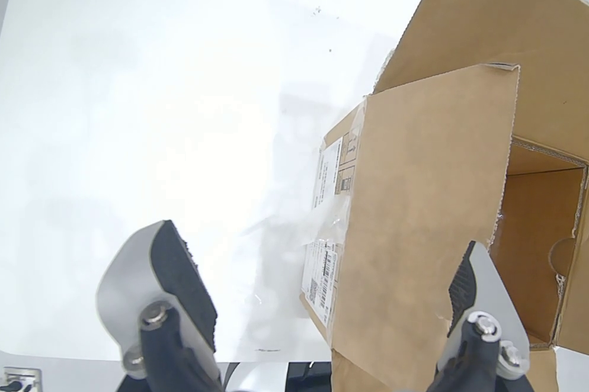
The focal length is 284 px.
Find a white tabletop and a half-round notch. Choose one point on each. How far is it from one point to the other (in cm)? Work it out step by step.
White tabletop: at (153, 122), depth: about 34.4 cm
Half-round notch: at (560, 258), depth: about 35.2 cm
Difference across the image: about 54.3 cm
Depth difference = 35.2 - 34.4 = 0.8 cm
Total distance = sqrt(difference across the image^2 + depth difference^2) = sqrt(54.3^2 + 0.8^2) = 54.3 cm
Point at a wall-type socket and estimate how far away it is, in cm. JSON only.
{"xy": [26, 382], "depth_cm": 81.4}
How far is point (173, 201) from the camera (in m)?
0.358
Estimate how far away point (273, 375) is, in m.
0.708
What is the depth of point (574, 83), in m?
0.230
